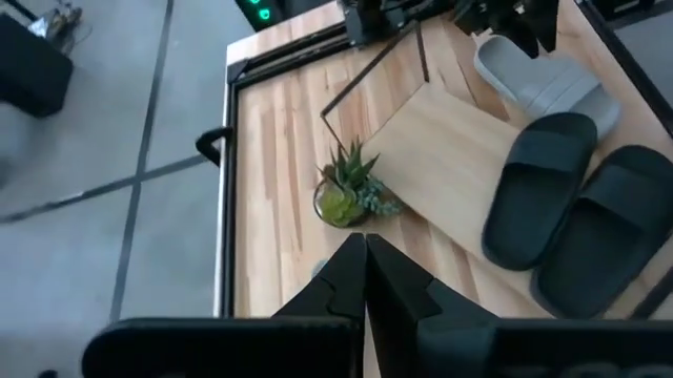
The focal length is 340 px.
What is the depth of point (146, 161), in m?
2.28
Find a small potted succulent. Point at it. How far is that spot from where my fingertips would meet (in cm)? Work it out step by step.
Where the fingertips would meet: at (370, 251), depth ≈ 11.0 cm
Small potted succulent: at (351, 195), depth ≈ 53.3 cm
Ahead = object depth - fingertip depth = 53.3 - 11.0 = 42.3 cm
Right of the fingertips ≈ 1.0 cm
Down from the fingertips ≈ -1.3 cm
Straight-line distance = sqrt(ahead^2 + right^2 + down^2) = sqrt(42.3^2 + 1.0^2 + (-1.3)^2) = 42.3 cm
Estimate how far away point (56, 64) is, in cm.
304.8
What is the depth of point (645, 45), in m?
1.34
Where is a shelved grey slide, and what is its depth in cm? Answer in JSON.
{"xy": [550, 85], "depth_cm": 51.6}
